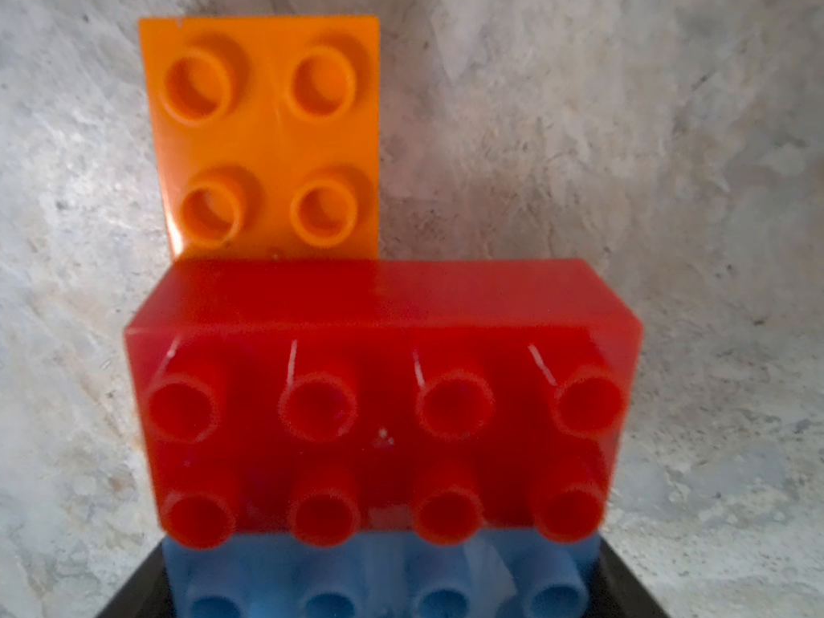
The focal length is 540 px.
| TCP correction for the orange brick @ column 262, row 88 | left by 0.015 m, up by 0.073 m |
